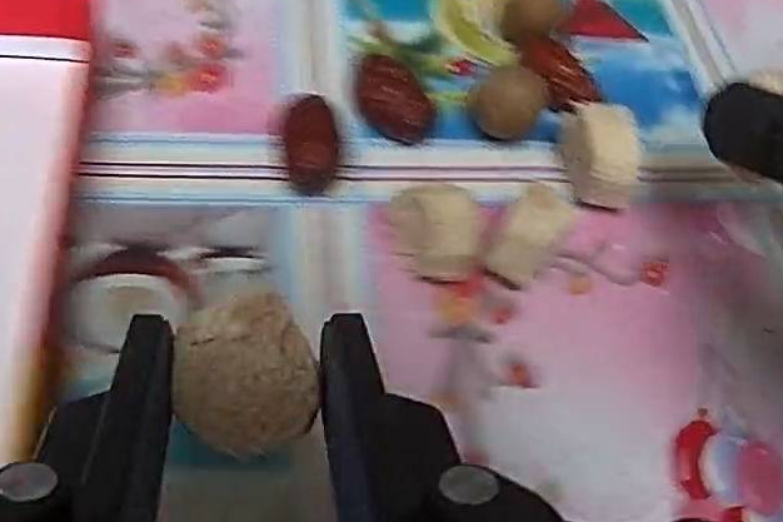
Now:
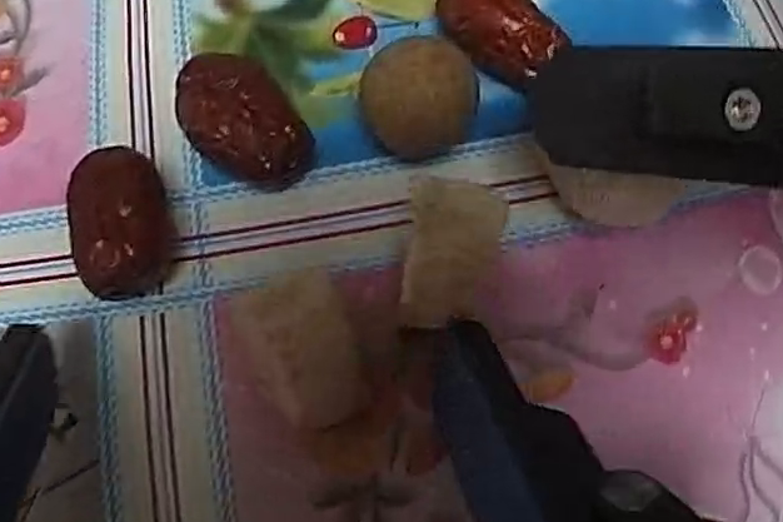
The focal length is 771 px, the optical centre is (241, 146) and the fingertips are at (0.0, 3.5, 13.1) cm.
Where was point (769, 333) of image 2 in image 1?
[718, 283]
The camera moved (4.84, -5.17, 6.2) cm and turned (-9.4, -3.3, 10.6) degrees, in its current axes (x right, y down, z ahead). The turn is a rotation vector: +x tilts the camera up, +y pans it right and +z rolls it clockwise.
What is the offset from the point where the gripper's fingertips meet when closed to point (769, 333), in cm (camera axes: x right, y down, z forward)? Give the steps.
In image 1: (718, 283)
Lens distortion: too large to triangulate
Depth by eye ≈ 11.4 cm
Right of the camera ≈ 9.7 cm
Down from the camera ≈ 3.4 cm
Offset = (right, down, depth) − fingertips = (9.7, 3.4, 11.4) − (0.0, 3.5, 13.1) = (9.7, -0.1, -1.7) cm
Between the fingers? no
